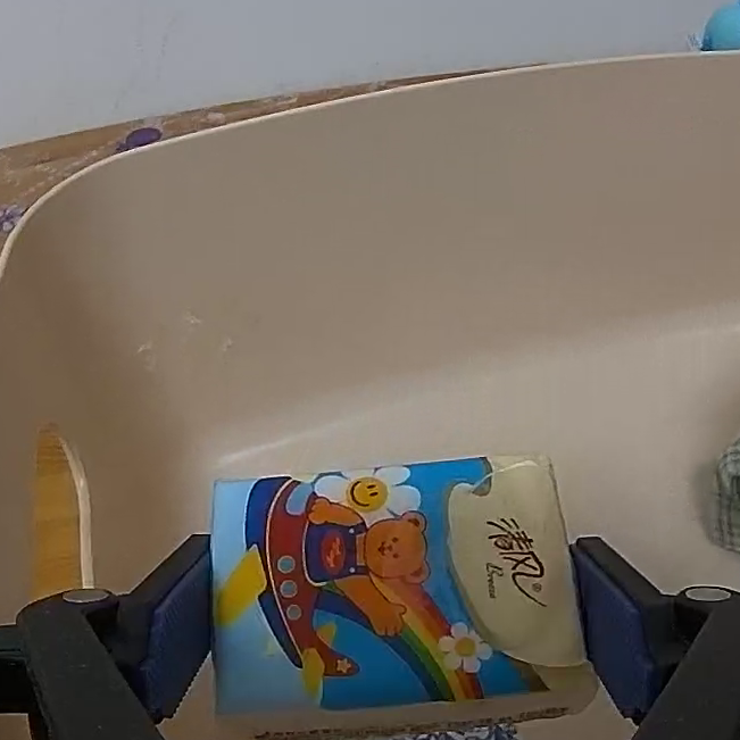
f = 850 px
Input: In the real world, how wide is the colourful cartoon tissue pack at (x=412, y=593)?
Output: My estimate is 5.9cm.
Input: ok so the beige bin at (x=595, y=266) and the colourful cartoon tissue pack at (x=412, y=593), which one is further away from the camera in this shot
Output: The beige bin, by depth.
